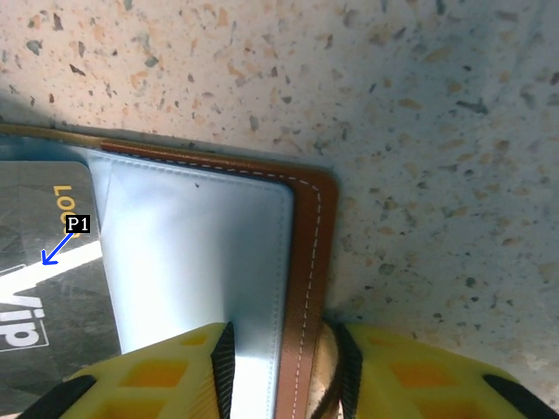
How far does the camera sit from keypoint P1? about 9.3 centimetres
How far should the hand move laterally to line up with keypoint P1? 6.7 centimetres left
